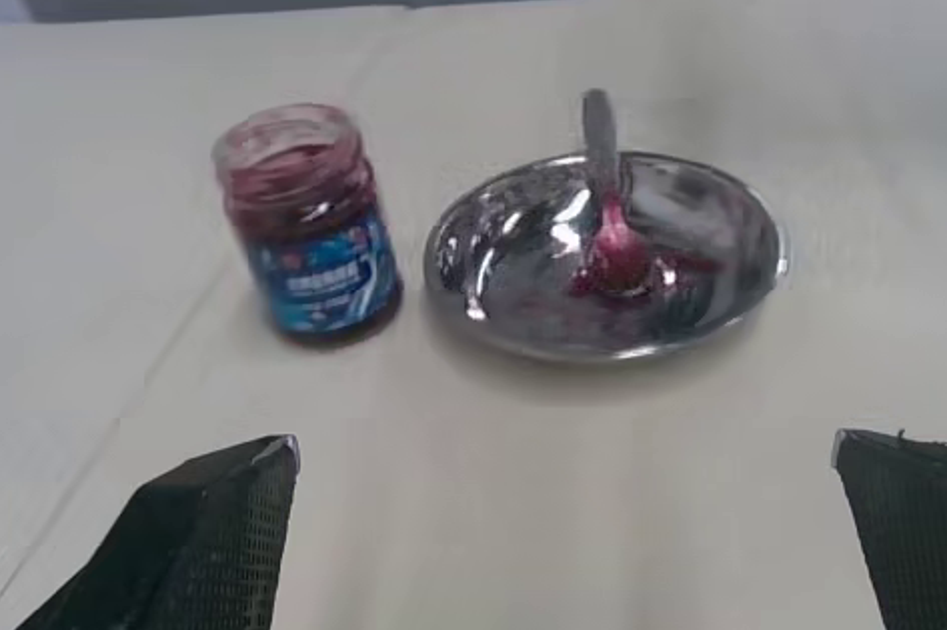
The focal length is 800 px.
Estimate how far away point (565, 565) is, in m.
0.237
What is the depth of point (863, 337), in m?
0.292
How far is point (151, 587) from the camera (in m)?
0.063
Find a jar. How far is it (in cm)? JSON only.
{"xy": [307, 219], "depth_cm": 27.7}
